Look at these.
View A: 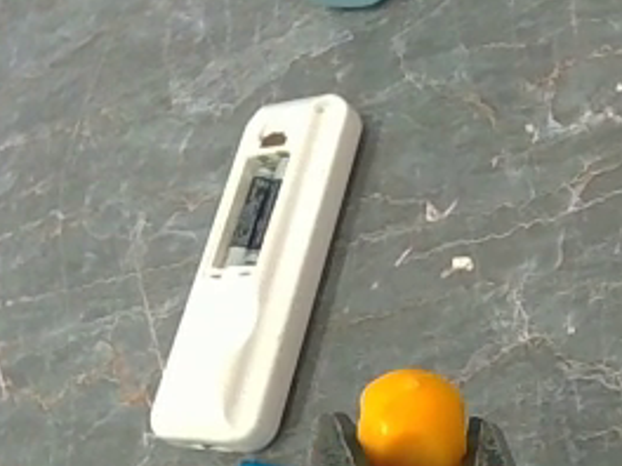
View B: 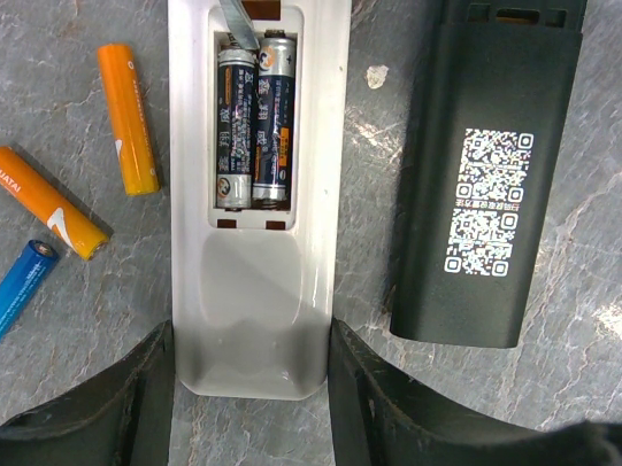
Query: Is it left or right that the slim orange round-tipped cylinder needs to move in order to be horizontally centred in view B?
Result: right
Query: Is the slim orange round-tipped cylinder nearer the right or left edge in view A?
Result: right
